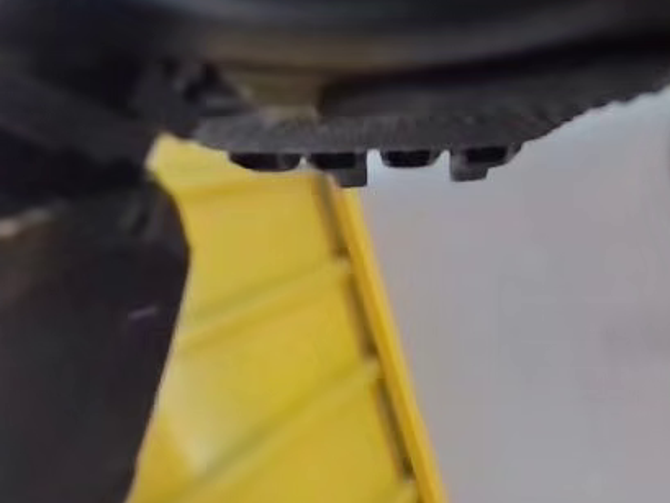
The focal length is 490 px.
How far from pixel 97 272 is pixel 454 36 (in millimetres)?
49

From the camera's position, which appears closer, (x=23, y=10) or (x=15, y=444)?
(x=15, y=444)

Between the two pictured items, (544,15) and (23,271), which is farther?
(544,15)

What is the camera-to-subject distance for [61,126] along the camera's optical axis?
37mm

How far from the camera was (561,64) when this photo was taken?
0.065 m

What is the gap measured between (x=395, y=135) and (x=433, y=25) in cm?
1.6

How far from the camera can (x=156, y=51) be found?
0.204ft

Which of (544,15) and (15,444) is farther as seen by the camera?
(544,15)

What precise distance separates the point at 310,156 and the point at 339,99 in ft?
0.091

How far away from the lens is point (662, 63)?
0.217 feet

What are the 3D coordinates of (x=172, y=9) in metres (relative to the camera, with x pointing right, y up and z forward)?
(-0.019, 0.029, 0.058)

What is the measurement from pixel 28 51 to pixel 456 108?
5.6 centimetres

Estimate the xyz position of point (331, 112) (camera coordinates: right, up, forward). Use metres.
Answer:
(0.000, 0.018, 0.066)

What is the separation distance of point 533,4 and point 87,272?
5.7 centimetres

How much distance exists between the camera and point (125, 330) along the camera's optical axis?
0.041 metres

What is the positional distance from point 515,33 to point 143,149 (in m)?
0.047

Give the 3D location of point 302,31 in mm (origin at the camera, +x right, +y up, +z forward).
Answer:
(-4, 26, 59)

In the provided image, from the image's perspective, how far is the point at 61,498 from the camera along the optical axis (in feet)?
0.129

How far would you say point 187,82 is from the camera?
2.53 inches

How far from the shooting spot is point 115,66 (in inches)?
2.42

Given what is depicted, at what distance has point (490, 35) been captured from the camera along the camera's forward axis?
0.061 metres
